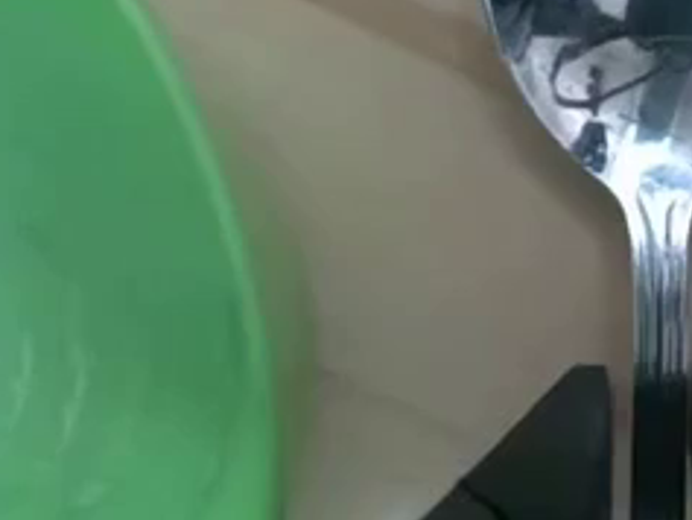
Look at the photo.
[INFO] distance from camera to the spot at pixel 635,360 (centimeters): 10
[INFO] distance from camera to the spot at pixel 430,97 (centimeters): 11
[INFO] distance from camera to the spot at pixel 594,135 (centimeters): 10
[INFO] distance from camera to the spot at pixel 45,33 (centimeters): 11
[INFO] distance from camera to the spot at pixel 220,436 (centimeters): 11
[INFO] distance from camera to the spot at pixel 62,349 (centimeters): 12
